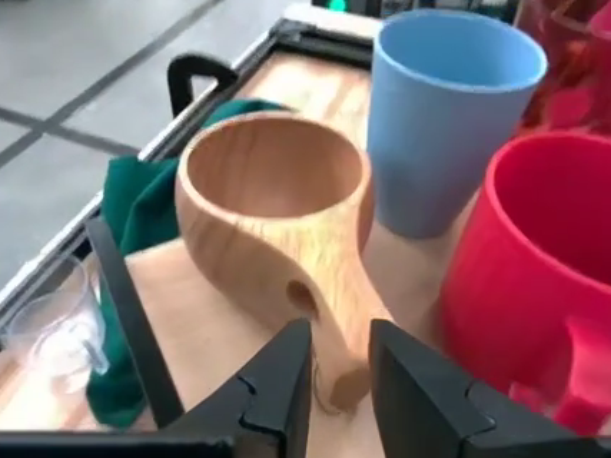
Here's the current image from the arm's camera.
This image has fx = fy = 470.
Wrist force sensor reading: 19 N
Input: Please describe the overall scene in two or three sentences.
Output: A dark gripper is positioned around the handle of a wooden cup that rests on a light wood-coloured surface with a dark edge. A blue cup and a red mug stand nearby, while a green cloth and a small clear plastic item lie on the other side. A grey tiled floor is visible in the background.
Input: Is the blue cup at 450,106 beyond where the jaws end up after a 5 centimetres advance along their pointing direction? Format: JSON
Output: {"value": true}
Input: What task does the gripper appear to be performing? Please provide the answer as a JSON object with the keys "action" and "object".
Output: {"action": "grasping", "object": "wooden cup handle"}
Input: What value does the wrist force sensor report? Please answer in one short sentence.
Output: The wrist force sensor reports 19 N.
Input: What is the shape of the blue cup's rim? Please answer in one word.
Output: Circular
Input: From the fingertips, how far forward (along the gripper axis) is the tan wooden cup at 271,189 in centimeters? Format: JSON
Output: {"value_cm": 15.8}
